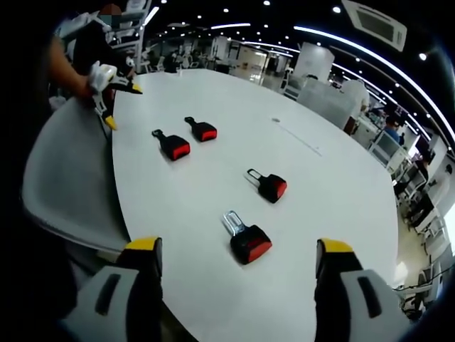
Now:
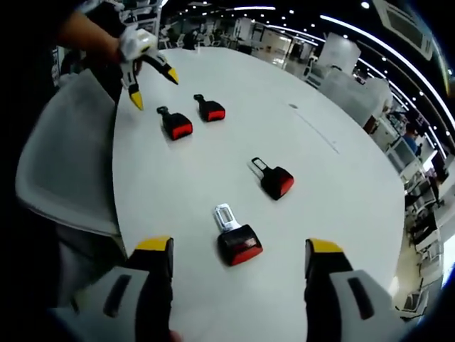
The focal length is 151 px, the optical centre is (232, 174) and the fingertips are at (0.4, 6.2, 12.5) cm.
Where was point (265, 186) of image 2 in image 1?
[262, 192]
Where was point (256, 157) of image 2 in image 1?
[250, 169]
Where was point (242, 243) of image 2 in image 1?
[254, 242]
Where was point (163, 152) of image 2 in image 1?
[166, 172]
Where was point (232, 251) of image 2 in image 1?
[246, 250]
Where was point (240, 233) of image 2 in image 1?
[250, 233]
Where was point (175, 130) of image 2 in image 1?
[175, 151]
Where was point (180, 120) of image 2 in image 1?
[177, 142]
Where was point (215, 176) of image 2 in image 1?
[216, 188]
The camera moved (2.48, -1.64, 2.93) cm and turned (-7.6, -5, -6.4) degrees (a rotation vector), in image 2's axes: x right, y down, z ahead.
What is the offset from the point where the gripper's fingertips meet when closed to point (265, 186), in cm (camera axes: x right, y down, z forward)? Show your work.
In image 1: (262, 192)
Lens distortion: small
With the camera's turn undone = (262, 192) rotated by (7.6, 5, 6.4) degrees = (275, 176)
Shift in x = 275 - 265 = 10 px
Pixels from centre = 275 - 232 = 43 px
Depth = (focal length * move right - pixels from centre * move ahead) / shift = (151 * 2.48 - 43 * 2.93) / 10 = (374.48 - 125.99) / 10 = 248.49 / 10 = 24.8 cm
Right of the camera = (x - centre x) * depth / focal length = (265 - 232) * 24.8 / 151 = 5.4 cm
Down from the camera = (y - centre y) * depth / focal length = (186 - 174) * 24.8 / 151 = 2.0 cm
From the fingertips = (right, down, depth) - fingertips = (5.4, 2.0, 24.8) - (0.4, 6.2, 12.5) = (5.0, -4.2, 12.3) cm
Would the fingertips close on that exact spot? no
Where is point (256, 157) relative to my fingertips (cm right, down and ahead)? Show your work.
In image 1: (250, 169)
Lens distortion: small
With the camera's turn undone = (250, 169) rotated by (7.6, 5, 6.4) degrees = (265, 151)
Shift in x = 265 - 256 = 9 px, too small to triangulate
Depth by eye ~ 28.8 cm
Right of the camera = (x - centre x) * depth / focal length = (256 - 232) * 28.8 / 151 = 4.6 cm
Down from the camera = (y - centre y) * depth / focal length = (157 - 174) * 28.8 / 151 = -3.2 cm
From the fingertips = (right, down, depth) - fingertips = (4.6, -3.2, 28.8) - (0.4, 6.2, 12.5) = (4.2, -9.4, 16.3) cm
Would the fingertips close on that exact spot? no
